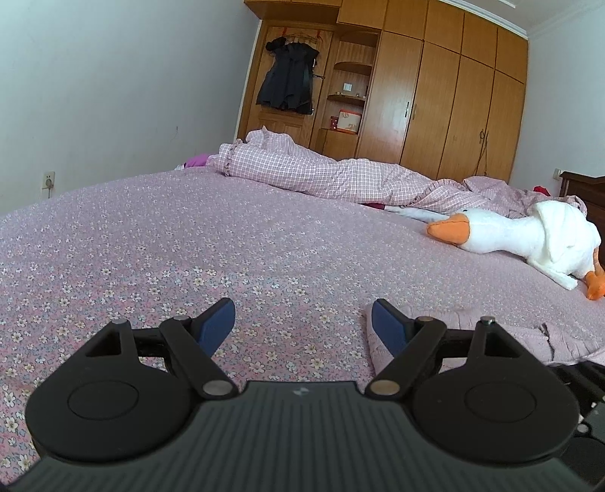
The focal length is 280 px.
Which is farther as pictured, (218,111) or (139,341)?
(218,111)

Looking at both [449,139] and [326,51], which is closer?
[449,139]

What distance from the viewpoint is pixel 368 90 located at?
241.5 cm

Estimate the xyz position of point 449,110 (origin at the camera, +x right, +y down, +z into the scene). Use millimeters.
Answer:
(1433, -1254, 2299)

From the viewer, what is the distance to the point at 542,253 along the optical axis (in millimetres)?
672

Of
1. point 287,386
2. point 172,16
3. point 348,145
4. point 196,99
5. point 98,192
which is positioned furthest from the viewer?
point 348,145

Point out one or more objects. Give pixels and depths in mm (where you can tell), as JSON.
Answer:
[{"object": "white plush goose", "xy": [529, 238], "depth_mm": 681}, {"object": "bed", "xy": [189, 242], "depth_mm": 391}, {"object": "rolled checked quilt", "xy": [321, 170], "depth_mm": 874}, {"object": "small pink knitted garment", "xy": [528, 341]}]

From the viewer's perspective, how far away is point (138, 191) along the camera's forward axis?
0.566m

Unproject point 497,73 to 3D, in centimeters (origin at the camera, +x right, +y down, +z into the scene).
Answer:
(201.3, -170.7, 202.7)

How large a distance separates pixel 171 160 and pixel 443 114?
2.592 metres

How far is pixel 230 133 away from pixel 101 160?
6.253 ft

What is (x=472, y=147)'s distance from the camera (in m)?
2.365

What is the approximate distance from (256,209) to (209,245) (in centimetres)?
22.3

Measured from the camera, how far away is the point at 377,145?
257.2 cm

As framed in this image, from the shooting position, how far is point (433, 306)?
0.363 metres

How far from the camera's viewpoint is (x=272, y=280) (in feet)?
1.114

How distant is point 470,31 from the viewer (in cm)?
193.6

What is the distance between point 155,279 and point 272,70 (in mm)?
3324
